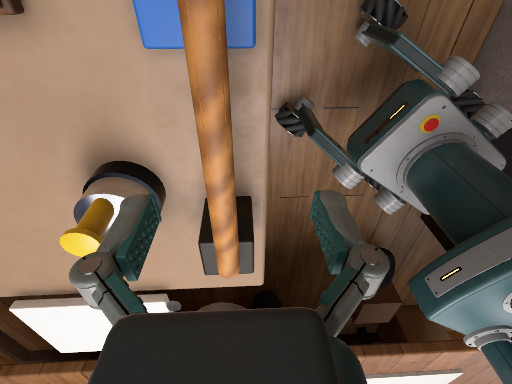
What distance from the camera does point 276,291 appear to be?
6.426 feet

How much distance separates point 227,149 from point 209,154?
0.049 ft

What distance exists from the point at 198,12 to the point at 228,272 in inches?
10.08

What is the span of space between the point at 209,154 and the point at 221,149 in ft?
0.035

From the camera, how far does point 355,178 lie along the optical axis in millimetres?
807

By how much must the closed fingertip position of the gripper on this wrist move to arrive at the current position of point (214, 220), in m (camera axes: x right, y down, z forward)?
(-0.032, 0.023, 0.137)

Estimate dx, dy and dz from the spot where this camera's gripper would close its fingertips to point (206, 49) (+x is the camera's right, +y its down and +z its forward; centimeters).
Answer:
(-2.1, -9.4, 4.0)

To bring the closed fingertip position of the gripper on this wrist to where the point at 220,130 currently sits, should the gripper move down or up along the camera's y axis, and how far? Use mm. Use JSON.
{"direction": "up", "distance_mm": 52}

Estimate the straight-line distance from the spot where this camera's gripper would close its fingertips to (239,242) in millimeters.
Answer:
208

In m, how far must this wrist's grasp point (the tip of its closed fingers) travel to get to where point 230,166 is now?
0.106

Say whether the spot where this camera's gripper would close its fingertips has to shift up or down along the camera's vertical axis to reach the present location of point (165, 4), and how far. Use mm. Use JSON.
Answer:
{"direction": "up", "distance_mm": 172}

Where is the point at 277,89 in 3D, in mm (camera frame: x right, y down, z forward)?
(85, -404, 1019)

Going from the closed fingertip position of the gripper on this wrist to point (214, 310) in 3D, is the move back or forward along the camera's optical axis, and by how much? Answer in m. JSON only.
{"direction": "back", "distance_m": 0.079}

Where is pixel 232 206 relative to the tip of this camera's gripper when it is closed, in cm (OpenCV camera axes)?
(-1.3, 0.9, 13.0)

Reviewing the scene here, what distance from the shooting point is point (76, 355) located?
2354 mm

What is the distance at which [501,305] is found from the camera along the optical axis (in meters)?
0.449

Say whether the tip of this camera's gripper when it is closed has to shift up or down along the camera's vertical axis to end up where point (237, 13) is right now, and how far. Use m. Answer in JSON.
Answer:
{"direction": "up", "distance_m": 0.169}

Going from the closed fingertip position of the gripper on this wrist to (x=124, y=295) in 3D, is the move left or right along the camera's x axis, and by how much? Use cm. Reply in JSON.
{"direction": "left", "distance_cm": 3.0}

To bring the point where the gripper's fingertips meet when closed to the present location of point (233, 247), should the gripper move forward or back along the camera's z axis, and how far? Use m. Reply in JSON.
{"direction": "forward", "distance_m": 0.165}

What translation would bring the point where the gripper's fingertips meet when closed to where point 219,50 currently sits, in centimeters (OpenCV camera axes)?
(-1.4, -9.5, 4.4)
